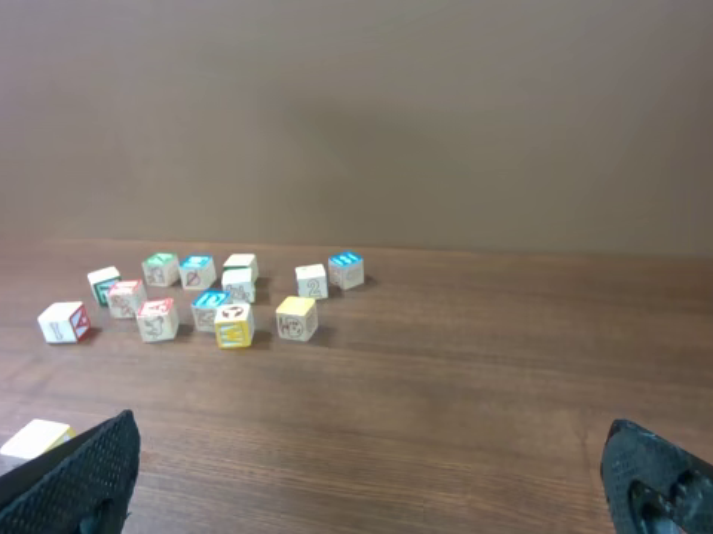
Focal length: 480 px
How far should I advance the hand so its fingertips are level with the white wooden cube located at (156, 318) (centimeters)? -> 32.4 centimeters along the approach axis.
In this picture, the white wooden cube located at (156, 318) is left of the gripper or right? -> I'd say left.
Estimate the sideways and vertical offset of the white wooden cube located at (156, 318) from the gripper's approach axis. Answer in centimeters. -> Shift 20.7 centimeters to the left and 16.5 centimeters down.
